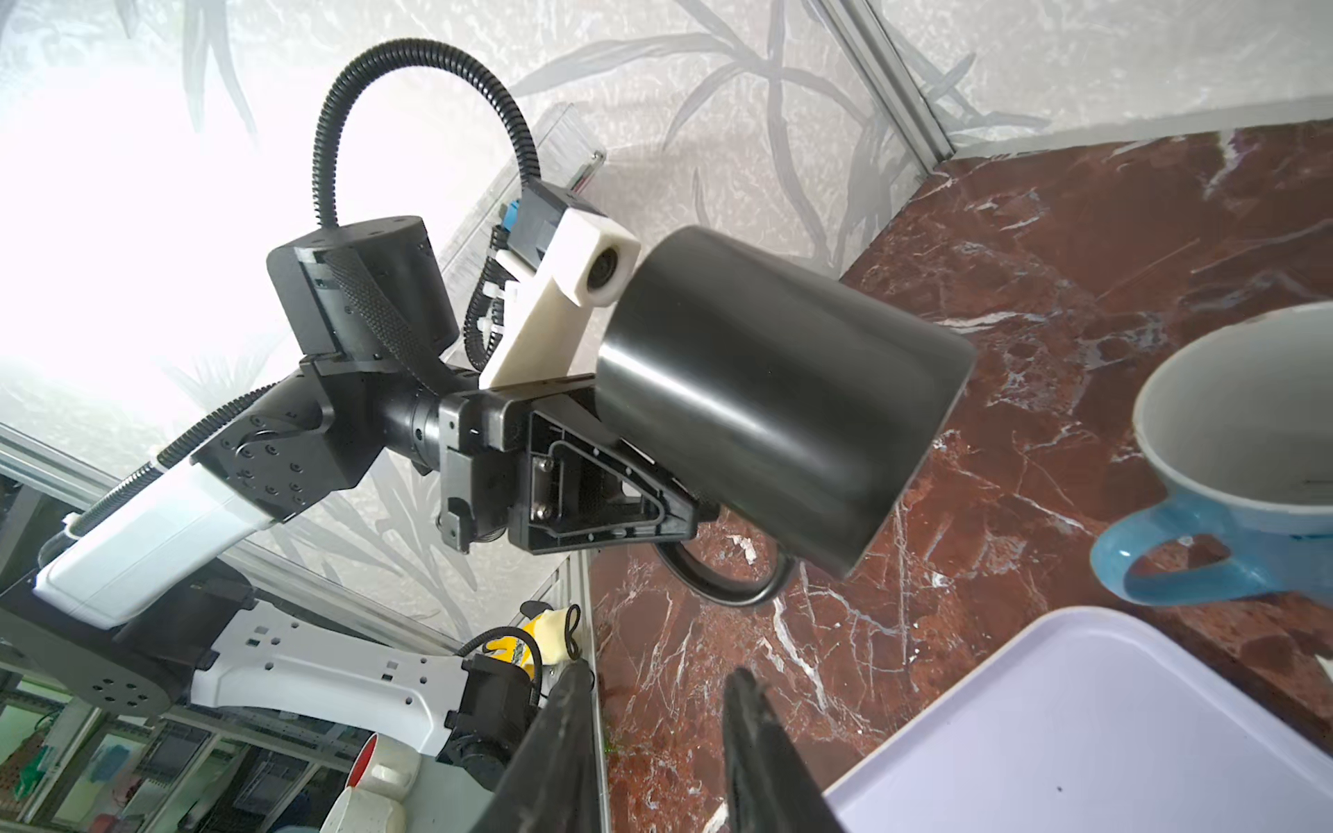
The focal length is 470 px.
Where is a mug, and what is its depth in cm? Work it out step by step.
Pixel: (386, 765)
Edges: (357, 757), (414, 780)
Size in pixels = √((414 − 357)² + (780 − 757)²) = 61 px
Actual size ≈ 9.6 cm
Depth = focal length × actual size ÷ size in pixels = 470 × 9.6 ÷ 61 = 74.0 cm
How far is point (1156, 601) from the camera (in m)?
0.203
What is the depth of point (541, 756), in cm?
6.9
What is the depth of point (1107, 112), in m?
0.438
